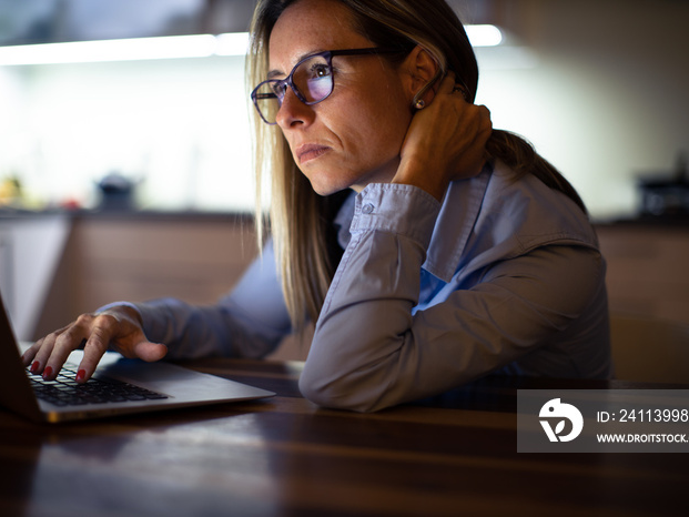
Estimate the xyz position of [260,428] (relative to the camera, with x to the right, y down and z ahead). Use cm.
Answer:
(-8, 15, 61)

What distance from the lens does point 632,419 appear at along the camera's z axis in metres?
0.66

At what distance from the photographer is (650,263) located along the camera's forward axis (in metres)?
2.60

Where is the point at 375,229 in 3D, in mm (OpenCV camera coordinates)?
(38, -36, 833)

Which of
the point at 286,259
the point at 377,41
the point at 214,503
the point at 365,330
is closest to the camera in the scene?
the point at 214,503

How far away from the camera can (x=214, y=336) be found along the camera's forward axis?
1127 millimetres

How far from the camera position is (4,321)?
0.54m

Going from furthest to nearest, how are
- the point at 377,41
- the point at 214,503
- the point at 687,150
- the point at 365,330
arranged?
the point at 687,150 > the point at 377,41 > the point at 365,330 > the point at 214,503

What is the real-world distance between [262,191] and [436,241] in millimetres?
427

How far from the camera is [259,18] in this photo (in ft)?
3.86

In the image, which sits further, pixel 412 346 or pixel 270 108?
pixel 270 108

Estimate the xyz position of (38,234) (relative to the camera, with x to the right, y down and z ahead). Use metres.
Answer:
(-1.44, -0.11, 3.16)

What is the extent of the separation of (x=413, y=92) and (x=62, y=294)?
8.87 ft

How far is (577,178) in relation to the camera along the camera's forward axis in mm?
3454

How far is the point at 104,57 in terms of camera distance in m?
3.68

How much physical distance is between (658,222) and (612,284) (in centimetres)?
29

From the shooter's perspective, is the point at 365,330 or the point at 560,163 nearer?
the point at 365,330

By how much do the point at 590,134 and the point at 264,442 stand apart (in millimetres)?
3227

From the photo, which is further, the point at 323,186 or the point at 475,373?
the point at 323,186

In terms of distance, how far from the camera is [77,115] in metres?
4.06

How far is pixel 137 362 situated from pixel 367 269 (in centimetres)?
35

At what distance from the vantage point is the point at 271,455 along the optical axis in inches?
20.9

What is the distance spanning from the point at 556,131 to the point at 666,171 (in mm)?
562
